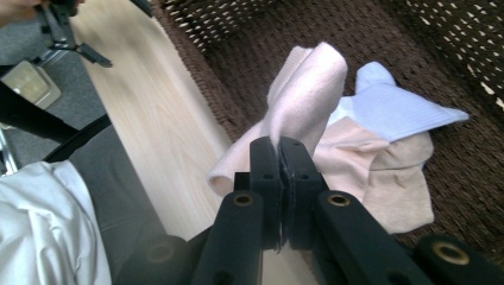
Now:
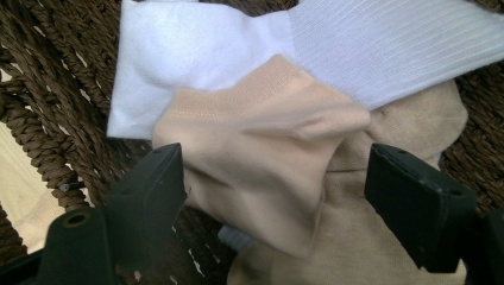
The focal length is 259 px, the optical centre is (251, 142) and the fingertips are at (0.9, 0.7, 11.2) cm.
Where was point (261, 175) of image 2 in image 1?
[343, 165]
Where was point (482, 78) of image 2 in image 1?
[444, 133]
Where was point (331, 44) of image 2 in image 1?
[371, 113]
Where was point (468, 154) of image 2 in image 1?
[439, 169]
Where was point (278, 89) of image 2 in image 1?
[348, 131]
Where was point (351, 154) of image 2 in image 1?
[381, 162]
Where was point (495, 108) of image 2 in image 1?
[451, 147]
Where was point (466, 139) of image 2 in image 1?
[437, 161]
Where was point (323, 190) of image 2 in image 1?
[367, 179]
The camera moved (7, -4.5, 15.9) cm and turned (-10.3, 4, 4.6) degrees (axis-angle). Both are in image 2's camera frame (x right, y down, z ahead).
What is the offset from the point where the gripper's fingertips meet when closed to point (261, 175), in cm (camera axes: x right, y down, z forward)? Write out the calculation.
In image 1: (343, 165)
Lens distortion: small
Without the rotation = (343, 165) rotated by (10.3, -4, -4.6) degrees = (323, 112)
Shift in y = 112 − 175 = -63 px
Pixels from centre = 112 − 142 = -30 px
Depth = (focal length × move down − pixels from centre × move ahead) ÷ shift = (259 × (-4.5) − (-30) × 15.9) ÷ (-63) = (-1165.5 − (-477)) ÷ (-63) = -688.5 ÷ (-63) = 10.9 cm
Right of the camera = (x − centre x) × depth ÷ focal length = (261 − 251) × 10.9 ÷ 259 = 0.4 cm
Down from the camera = (y − centre y) × depth ÷ focal length = (175 − 142) × 10.9 ÷ 259 = 1.4 cm
From the fingertips = (right, down, depth) − fingertips = (0.4, 1.4, 10.9) − (0.9, 0.7, 11.2) = (-0.5, 0.7, -0.3) cm
Between the fingers? yes
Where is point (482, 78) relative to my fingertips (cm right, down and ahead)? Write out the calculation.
In image 1: (444, 133)
Lens distortion: small
Without the rotation = (444, 133) rotated by (10.3, -4, -4.6) degrees = (419, 73)
Shift in x = 419 − 482 = -63 px
Pixels from centre = 419 − 251 = 168 px
Depth = (focal length × move right − pixels from centre × move ahead) ÷ shift = (259 × 7 − 168 × 15.9) ÷ (-63) = (1813 − 2671.2) ÷ (-63) = -858.2 ÷ (-63) = 13.6 cm
Right of the camera = (x − centre x) × depth ÷ focal length = (482 − 251) × 13.6 ÷ 259 = 12.1 cm
Down from the camera = (y − centre y) × depth ÷ focal length = (78 − 142) × 13.6 ÷ 259 = -3.4 cm
From the fingertips = (right, down, depth) − fingertips = (12.1, -3.4, 13.6) − (0.9, 0.7, 11.2) = (11.2, -4.1, 2.4) cm
Between the fingers? no
